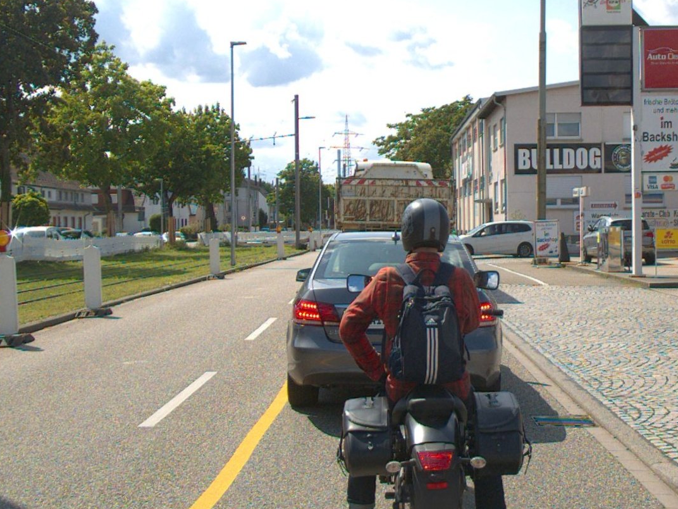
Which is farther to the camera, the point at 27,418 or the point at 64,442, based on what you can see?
the point at 27,418

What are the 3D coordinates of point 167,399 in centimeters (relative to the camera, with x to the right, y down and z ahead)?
(-154, 124, 938)

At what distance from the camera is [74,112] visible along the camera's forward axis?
185 ft

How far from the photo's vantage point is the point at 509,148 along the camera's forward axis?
4912 centimetres

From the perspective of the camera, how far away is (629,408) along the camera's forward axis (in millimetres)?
8464

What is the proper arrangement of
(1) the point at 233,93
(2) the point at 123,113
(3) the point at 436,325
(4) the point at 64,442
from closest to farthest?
(3) the point at 436,325 < (4) the point at 64,442 < (1) the point at 233,93 < (2) the point at 123,113

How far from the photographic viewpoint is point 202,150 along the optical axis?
74200mm

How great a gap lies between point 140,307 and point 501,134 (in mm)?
34746

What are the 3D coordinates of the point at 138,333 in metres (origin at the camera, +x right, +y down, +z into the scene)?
(-2.97, 1.12, 15.49)

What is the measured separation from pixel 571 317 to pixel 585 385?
6801mm

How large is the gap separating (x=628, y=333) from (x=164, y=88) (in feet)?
167

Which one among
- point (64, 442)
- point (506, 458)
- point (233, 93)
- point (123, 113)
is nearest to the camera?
point (506, 458)

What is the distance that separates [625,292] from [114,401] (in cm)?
1434

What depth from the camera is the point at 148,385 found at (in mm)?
10257

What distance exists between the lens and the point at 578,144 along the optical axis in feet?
160

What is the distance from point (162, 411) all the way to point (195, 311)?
34.3ft

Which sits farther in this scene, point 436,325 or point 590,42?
point 590,42

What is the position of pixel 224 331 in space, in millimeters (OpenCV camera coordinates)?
(-1684, 1077, 15259)

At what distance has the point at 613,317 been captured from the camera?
1609cm

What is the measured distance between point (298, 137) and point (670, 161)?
153ft

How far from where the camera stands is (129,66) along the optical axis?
62425 millimetres

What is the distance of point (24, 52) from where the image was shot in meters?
39.3

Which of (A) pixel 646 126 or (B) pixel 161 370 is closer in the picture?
(B) pixel 161 370
